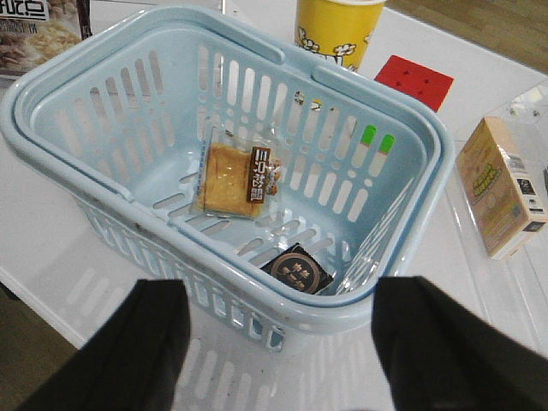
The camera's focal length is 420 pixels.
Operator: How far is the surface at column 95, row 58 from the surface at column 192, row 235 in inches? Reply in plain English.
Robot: About 7.9 in apart.
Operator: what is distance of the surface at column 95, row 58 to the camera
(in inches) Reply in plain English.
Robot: Roughly 14.3 in.
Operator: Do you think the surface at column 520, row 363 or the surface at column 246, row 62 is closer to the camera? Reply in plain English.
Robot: Pretty sure it's the surface at column 520, row 363.
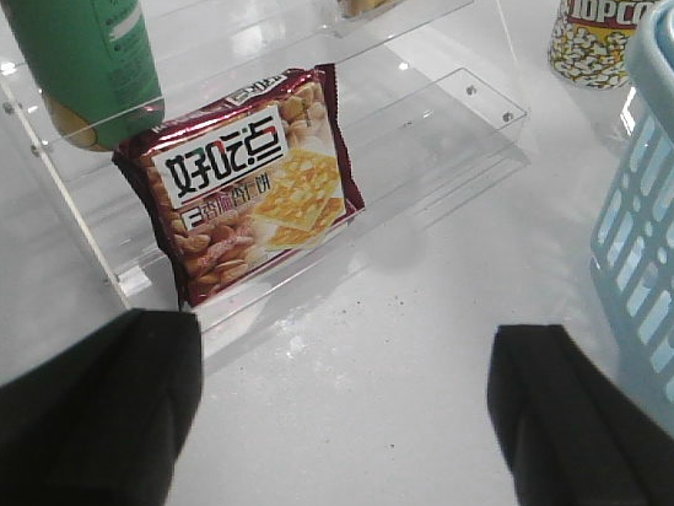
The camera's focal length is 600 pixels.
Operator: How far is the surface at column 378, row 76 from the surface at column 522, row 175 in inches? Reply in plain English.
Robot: About 6.8 in apart.
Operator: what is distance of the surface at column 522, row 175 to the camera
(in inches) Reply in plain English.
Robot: Roughly 19.6 in.
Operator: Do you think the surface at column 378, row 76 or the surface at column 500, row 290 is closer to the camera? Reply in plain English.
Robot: Pretty sure it's the surface at column 500, row 290.
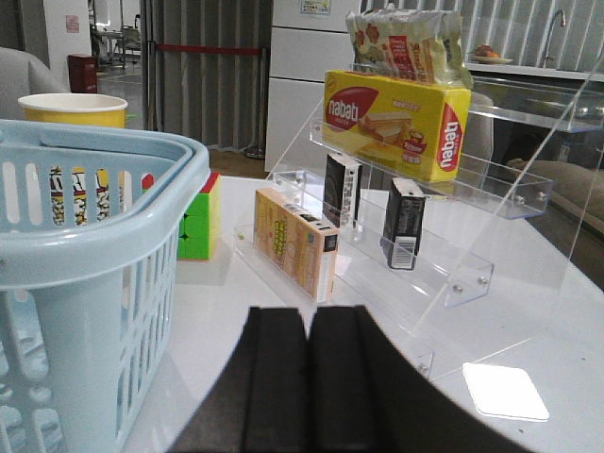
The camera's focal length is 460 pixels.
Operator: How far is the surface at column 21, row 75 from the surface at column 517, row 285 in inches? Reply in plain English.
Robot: About 64.1 in apart.
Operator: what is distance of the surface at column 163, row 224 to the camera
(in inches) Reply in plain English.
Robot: Roughly 9.3 in.
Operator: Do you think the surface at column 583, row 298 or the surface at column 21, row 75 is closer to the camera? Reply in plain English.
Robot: Pretty sure it's the surface at column 583, row 298.
